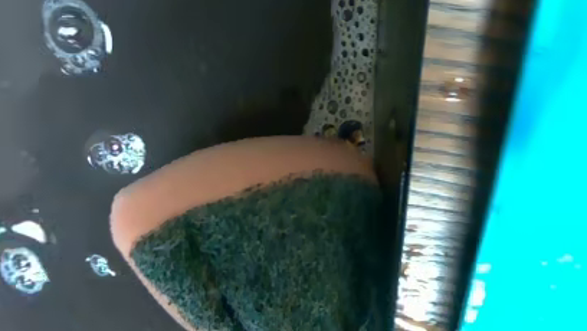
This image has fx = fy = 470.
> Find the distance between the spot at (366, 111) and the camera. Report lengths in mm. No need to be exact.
111 millimetres
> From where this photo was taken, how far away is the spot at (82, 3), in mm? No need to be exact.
118 millimetres
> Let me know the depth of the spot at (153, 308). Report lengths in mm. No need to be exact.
148 millimetres
